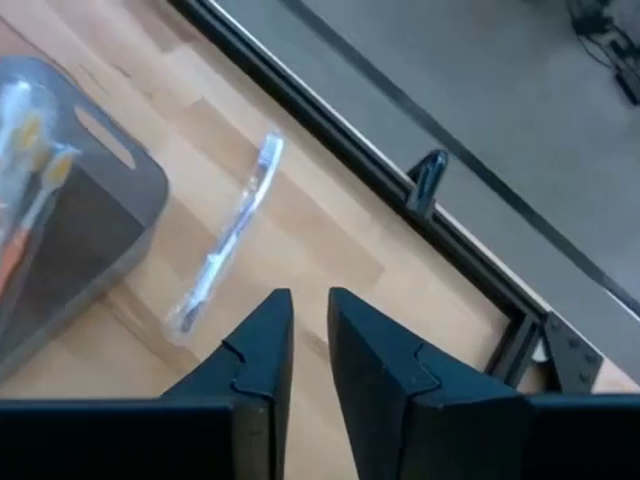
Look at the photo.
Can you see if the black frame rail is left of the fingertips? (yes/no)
no
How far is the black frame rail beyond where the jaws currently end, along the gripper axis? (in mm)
approx. 223 millimeters
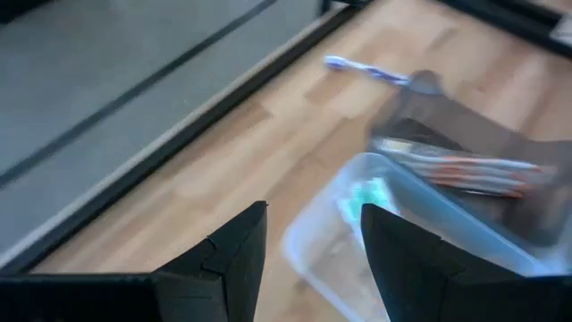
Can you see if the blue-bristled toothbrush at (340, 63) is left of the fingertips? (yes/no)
no
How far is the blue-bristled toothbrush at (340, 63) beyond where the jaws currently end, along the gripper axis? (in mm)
approx. 385 millimeters
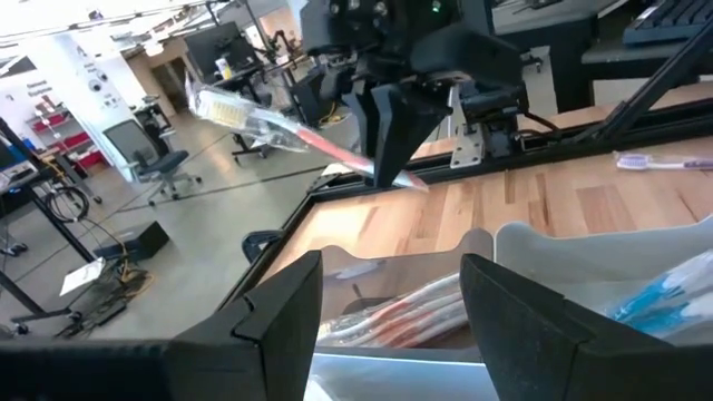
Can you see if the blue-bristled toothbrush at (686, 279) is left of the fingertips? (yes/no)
no
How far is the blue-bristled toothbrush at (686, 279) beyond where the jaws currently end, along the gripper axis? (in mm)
approx. 135 millimeters
